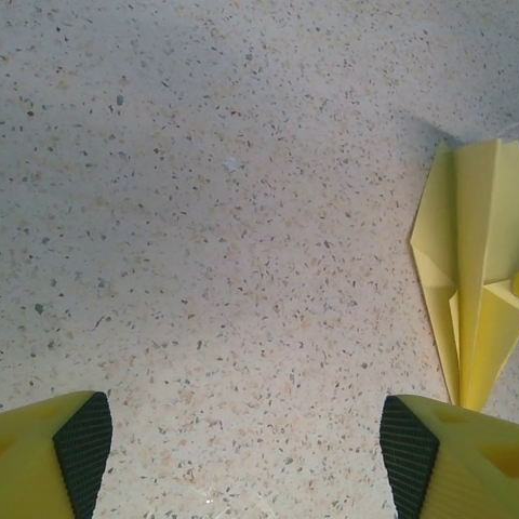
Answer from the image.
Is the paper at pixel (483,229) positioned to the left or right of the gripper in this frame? Right
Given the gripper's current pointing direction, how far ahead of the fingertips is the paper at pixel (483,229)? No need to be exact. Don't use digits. One hundred ninety millimetres
